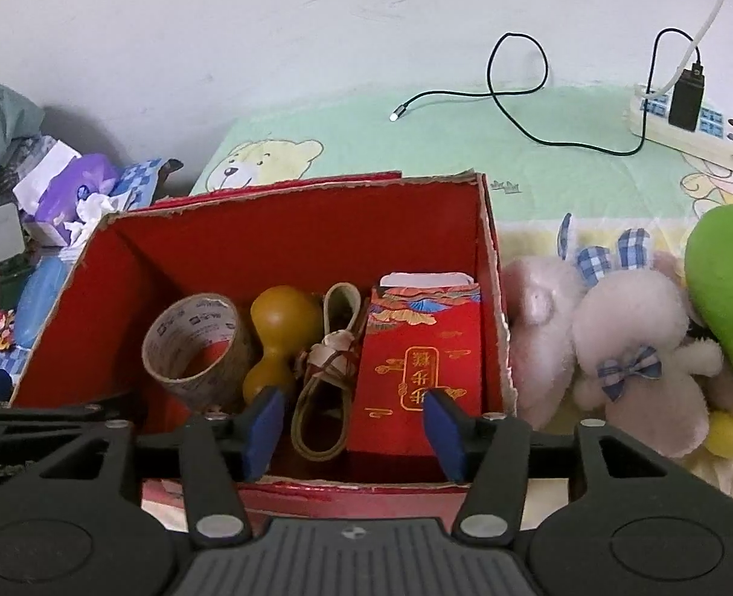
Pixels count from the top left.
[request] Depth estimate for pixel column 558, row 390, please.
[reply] 24.5 cm
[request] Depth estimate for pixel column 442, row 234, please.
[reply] 29.1 cm
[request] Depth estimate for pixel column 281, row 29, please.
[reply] 51.4 cm
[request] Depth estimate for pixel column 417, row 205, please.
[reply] 27.5 cm
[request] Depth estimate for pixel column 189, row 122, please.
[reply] 62.6 cm
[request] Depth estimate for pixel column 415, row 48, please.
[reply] 53.0 cm
